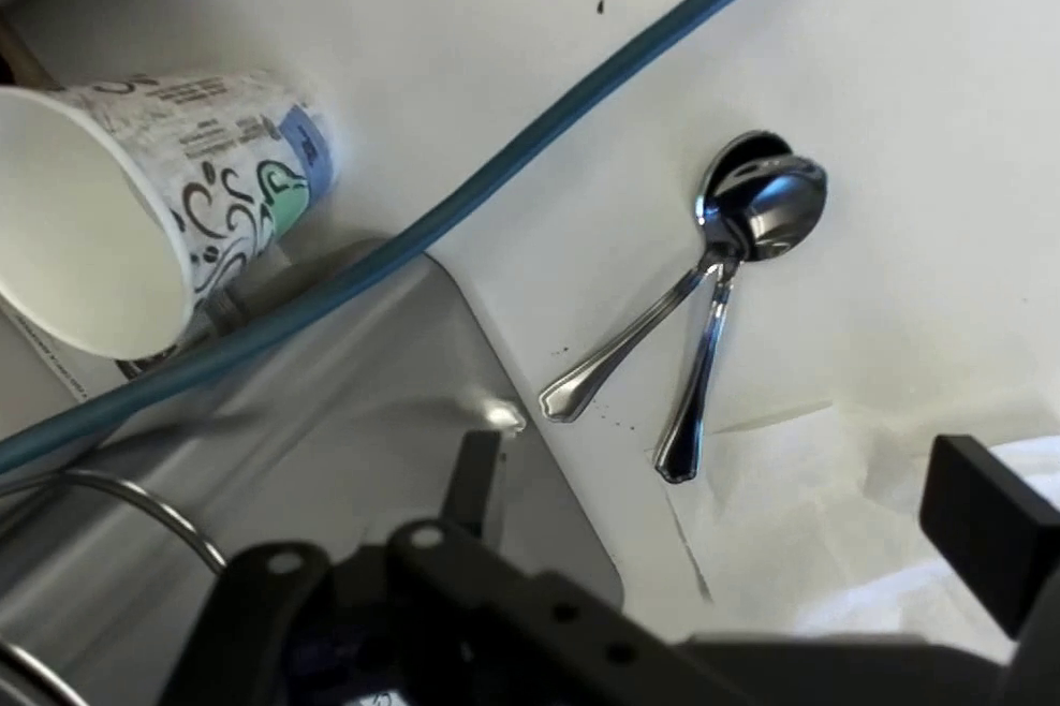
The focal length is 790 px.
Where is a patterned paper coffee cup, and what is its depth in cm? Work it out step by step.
Position in the image: (247, 176)
Edges: (129, 79), (148, 358)
Size in the image = sqrt((148 - 129)^2 + (358 - 79)^2) = 280 px
Physical size ≈ 8.7 cm
Depth = focal length * physical size / size in the image = 790 * 8.7 / 280 = 24.5 cm
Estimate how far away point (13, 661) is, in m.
0.17
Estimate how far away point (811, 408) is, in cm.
32.5
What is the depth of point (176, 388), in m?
0.24
